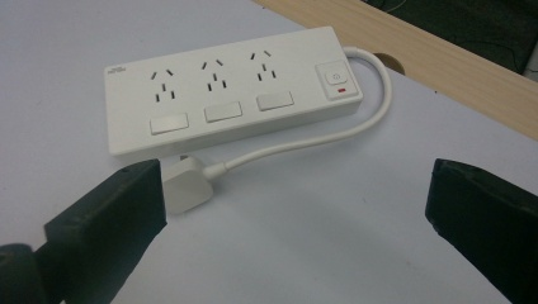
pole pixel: not visible
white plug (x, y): [188, 185]
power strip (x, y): [235, 89]
